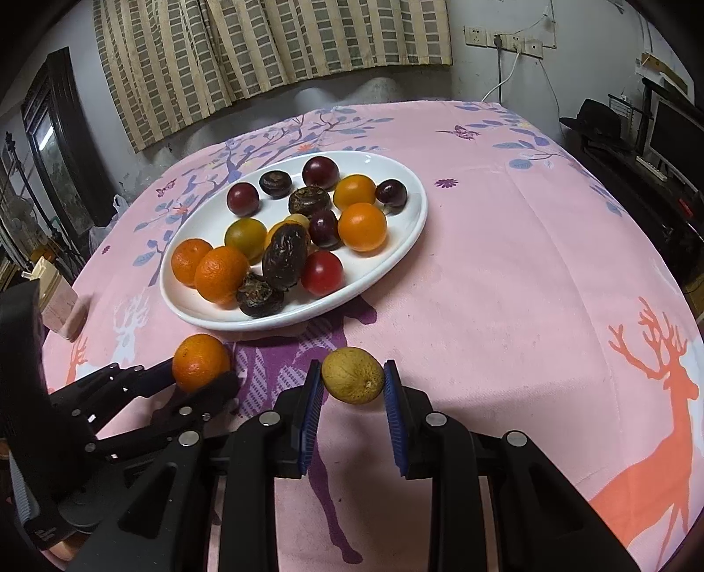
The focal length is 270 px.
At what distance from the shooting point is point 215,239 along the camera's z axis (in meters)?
0.271

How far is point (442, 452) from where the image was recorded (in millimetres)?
63

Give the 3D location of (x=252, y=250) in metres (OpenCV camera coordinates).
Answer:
(-0.085, -0.041, 0.213)

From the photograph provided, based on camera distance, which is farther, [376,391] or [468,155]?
[468,155]

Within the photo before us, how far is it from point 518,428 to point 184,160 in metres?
0.848

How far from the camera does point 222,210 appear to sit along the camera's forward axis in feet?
0.947

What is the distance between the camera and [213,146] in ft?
1.857

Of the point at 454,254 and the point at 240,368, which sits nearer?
the point at 240,368

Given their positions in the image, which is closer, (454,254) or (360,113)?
(454,254)

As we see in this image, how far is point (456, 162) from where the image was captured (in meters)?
0.291

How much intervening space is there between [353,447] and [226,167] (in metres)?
0.500

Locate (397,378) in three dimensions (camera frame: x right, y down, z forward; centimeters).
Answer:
(1.7, 3.1, 10.2)

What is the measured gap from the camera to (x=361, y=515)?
10.5 centimetres

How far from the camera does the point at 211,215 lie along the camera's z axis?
0.280 meters

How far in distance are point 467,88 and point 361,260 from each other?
1039 mm

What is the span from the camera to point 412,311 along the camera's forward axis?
0.174m

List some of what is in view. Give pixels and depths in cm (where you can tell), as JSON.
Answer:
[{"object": "white oval plate", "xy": [406, 244], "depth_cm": 16.8}, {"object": "pink deer-print tablecloth", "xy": [528, 286], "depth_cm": 16.4}, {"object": "small yellow-green fruit", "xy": [352, 375], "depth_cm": 10.7}, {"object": "pink box", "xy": [62, 308]}, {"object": "curtain", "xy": [264, 44]}]

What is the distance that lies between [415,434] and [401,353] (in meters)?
0.087
